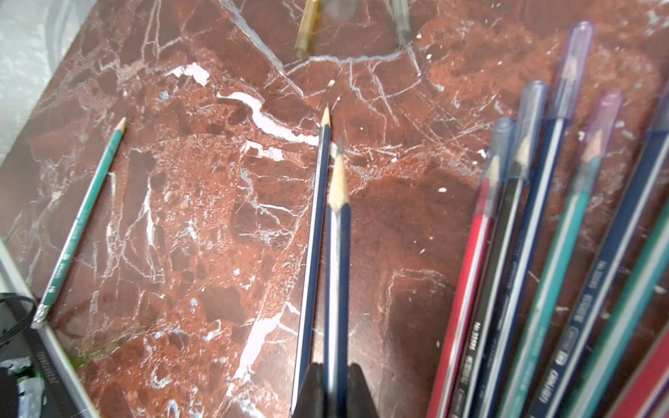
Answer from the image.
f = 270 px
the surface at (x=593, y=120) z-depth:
12.1 centimeters
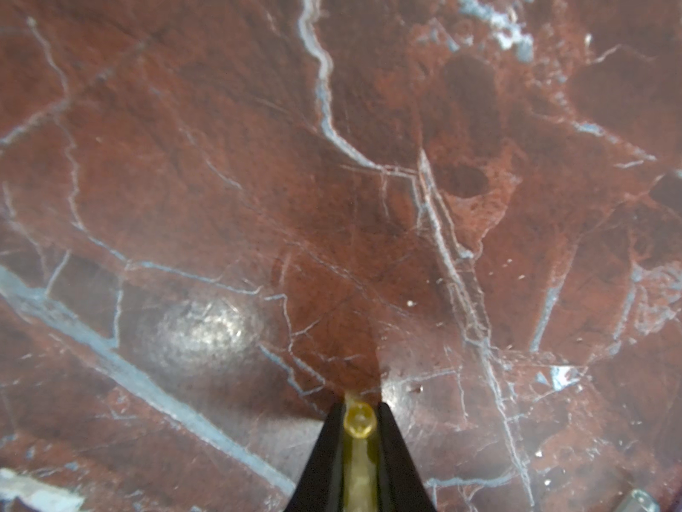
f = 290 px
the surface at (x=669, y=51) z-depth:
7.5 centimeters
